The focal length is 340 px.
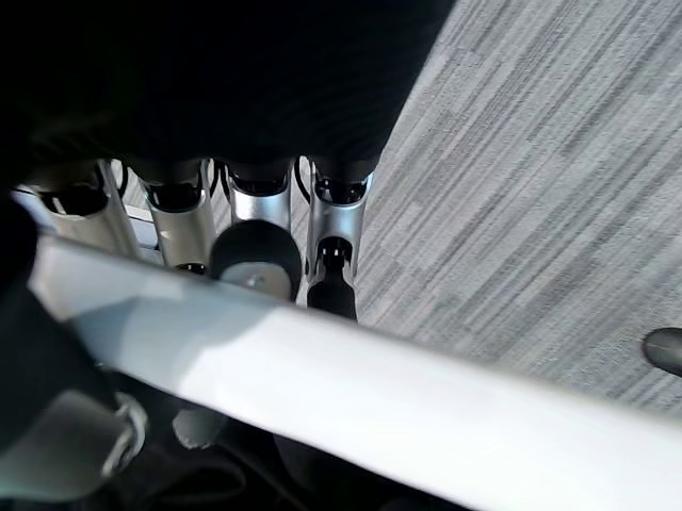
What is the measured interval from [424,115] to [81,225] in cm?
86.5

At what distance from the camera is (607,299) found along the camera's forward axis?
537 mm

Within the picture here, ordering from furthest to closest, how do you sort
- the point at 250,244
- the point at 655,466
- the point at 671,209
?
1. the point at 671,209
2. the point at 250,244
3. the point at 655,466

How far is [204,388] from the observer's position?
2.61 inches

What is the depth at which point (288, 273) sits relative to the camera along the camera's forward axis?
0.301ft

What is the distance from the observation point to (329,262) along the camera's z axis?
0.421 ft

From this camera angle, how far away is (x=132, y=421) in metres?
0.068

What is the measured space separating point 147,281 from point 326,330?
0.039m

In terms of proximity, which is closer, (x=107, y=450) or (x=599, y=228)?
(x=107, y=450)

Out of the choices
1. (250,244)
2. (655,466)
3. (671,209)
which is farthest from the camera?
(671,209)

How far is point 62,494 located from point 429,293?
785mm

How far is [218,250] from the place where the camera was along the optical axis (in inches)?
3.48

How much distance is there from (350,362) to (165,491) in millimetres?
51

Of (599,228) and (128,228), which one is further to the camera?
(599,228)

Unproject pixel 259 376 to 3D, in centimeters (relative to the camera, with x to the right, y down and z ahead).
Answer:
(-1.3, 2.0, 6.5)

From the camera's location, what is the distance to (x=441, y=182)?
0.770 metres

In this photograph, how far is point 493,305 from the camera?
2.201 feet

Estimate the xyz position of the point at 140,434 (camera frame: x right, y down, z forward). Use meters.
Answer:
(-0.038, 0.034, 0.070)

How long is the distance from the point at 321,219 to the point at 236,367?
7.0 centimetres

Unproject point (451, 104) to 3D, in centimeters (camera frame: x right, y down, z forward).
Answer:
(28.4, -37.4, 75.7)

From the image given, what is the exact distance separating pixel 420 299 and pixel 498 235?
0.228 m

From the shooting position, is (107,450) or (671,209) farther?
(671,209)

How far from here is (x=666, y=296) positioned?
0.485 metres
